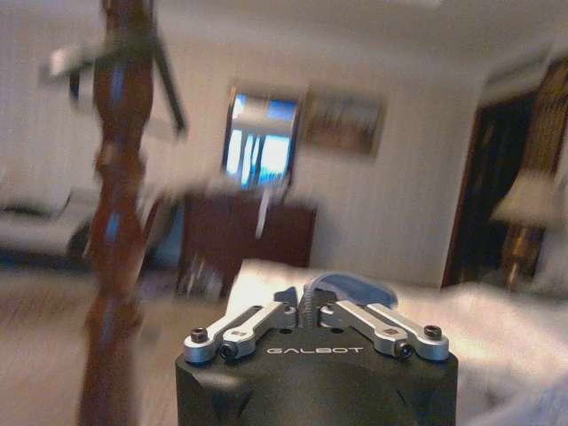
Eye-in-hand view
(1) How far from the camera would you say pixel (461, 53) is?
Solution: 3.35 meters
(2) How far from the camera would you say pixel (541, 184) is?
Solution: 2.32 meters
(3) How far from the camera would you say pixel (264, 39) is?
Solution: 3.39 meters
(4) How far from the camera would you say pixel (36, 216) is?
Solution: 3.27 meters
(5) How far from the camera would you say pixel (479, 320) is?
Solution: 1.49 meters
